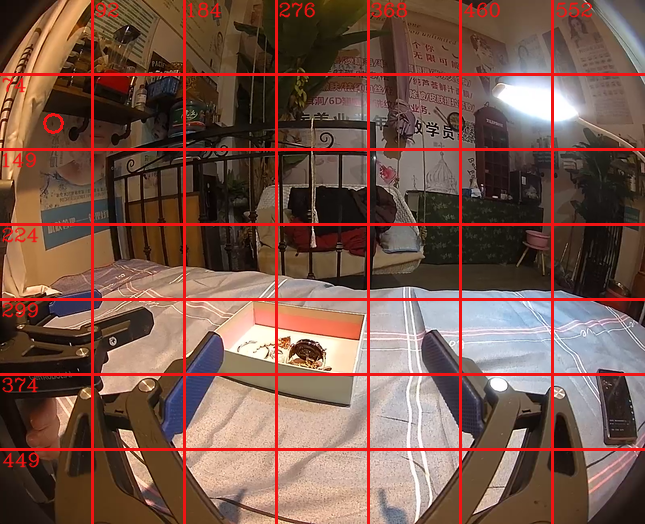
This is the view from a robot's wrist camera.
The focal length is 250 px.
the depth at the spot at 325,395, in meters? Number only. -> 0.25
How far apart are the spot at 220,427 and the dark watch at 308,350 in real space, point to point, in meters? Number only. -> 0.16
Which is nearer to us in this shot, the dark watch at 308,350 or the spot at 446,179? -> dark watch at 308,350
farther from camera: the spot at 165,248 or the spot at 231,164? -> spot at 231,164
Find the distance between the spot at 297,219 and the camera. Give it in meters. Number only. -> 1.61
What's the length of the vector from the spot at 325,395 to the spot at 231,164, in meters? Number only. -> 2.43
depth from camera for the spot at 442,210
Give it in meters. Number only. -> 2.22
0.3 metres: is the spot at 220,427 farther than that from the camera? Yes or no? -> no
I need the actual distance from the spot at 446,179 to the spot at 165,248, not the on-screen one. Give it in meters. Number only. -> 2.82
